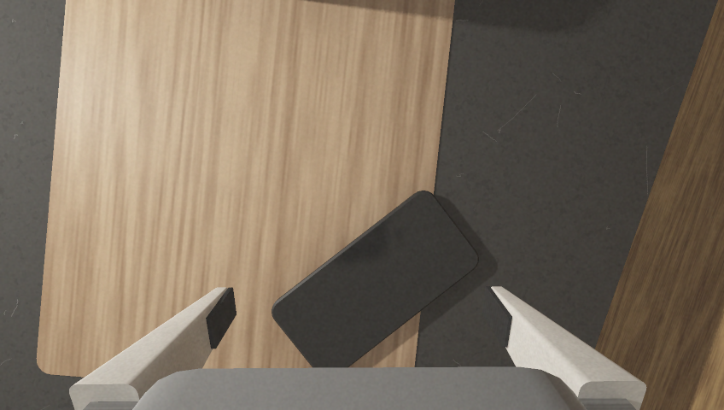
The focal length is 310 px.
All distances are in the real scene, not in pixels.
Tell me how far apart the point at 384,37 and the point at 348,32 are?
0.027 meters

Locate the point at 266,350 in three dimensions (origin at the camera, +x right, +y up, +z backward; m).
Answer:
(-0.073, -0.112, -0.243)

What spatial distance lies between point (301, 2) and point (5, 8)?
215mm

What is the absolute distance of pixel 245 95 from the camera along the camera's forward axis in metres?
0.237

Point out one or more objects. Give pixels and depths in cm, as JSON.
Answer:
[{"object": "phone", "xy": [376, 284], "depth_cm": 23.6}]

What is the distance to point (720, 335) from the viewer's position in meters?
0.326

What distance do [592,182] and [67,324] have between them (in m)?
0.419

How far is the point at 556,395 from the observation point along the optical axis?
0.056 metres

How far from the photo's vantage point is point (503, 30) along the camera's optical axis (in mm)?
244

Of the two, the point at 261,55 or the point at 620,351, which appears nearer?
the point at 261,55

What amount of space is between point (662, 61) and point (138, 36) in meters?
0.403

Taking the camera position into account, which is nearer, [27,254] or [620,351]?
[27,254]

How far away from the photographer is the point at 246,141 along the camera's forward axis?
238mm

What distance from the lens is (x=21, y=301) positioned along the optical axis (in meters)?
0.236

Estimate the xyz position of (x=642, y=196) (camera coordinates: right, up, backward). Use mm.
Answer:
(224, 6, -251)

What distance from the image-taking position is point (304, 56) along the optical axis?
0.780ft

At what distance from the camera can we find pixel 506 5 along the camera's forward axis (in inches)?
9.58

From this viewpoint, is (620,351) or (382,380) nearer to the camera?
(382,380)
